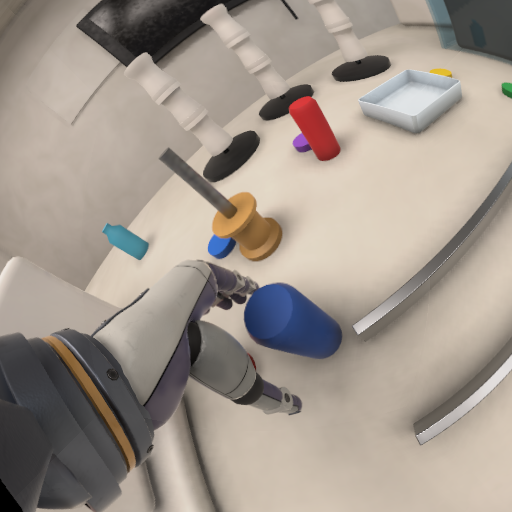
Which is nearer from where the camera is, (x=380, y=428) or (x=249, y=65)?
(x=380, y=428)

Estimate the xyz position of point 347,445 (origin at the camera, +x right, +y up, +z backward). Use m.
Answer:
(0.079, -0.165, -0.132)

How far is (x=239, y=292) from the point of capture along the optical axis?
7.51 inches

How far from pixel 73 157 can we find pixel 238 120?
1.435m

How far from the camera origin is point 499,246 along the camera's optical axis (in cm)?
12.0

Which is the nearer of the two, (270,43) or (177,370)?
(177,370)

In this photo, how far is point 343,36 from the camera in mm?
330

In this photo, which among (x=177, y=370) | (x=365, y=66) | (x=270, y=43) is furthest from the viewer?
(x=270, y=43)

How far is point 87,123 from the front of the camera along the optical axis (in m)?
1.071

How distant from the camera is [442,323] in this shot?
13.7 centimetres

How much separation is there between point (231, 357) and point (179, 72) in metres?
1.719

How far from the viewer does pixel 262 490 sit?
13.9 cm

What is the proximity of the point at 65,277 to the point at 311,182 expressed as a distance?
103.14 inches

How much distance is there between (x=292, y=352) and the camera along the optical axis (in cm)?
14.8

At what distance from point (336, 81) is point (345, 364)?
0.655m

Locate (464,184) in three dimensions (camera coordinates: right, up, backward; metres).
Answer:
(0.238, 0.082, -0.165)

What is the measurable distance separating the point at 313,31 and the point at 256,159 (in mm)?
1722

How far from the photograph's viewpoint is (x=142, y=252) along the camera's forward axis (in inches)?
22.66

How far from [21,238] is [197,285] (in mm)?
2569

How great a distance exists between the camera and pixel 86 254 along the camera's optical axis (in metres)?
1.735

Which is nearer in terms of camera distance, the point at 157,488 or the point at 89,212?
the point at 157,488

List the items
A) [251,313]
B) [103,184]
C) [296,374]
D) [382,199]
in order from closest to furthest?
[251,313], [296,374], [382,199], [103,184]

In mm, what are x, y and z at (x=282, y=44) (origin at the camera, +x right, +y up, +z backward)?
(197, 1575, -1118)
